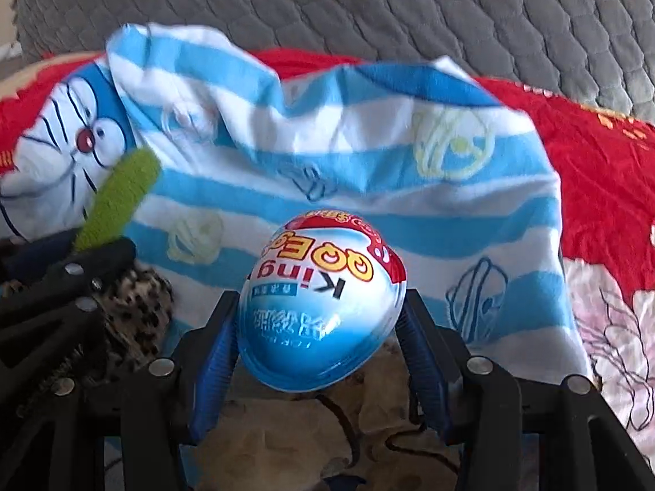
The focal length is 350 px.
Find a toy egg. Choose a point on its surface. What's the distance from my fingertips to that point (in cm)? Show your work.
Where the fingertips would meet: pixel (325, 304), depth ~ 12.9 cm
Toy egg: pixel (323, 291), depth ~ 8.9 cm
Forward = object depth - fingertip depth = 8.9 - 12.9 = -4.0 cm
Right of the fingertips ~ -0.1 cm
Down from the fingertips ~ -1.5 cm
Straight-line distance = sqrt(forward**2 + right**2 + down**2) = sqrt((-4.0)**2 + (-0.1)**2 + (-1.5)**2) = 4.3 cm
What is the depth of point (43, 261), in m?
0.12
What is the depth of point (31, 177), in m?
0.15
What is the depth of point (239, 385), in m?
0.10
